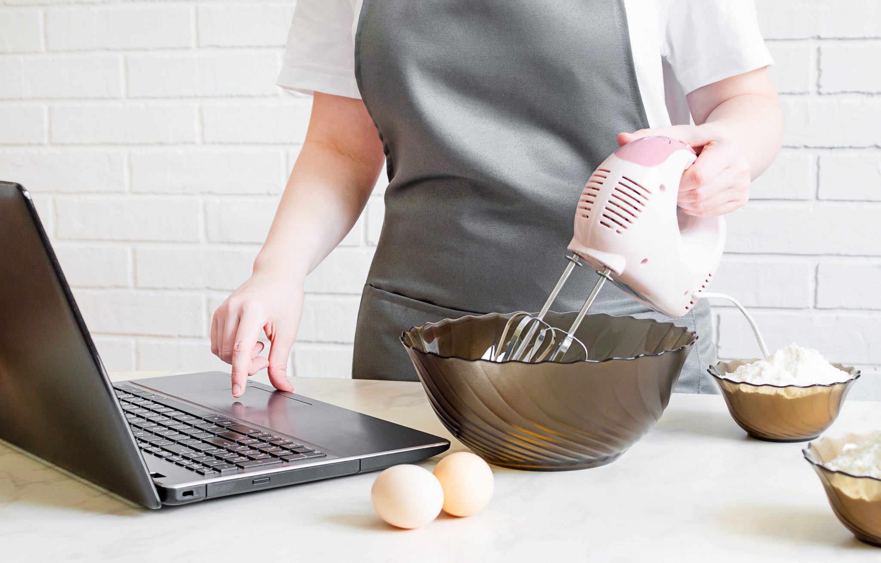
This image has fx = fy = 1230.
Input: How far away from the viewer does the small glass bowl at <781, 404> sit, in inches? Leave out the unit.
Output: 42.5
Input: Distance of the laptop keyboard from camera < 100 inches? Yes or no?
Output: Yes.
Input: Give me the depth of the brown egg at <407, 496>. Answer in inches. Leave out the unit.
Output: 35.0
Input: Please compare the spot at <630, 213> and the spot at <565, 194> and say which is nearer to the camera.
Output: spot at <630, 213>
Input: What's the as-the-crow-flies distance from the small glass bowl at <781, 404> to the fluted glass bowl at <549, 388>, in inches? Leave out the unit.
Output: 9.6
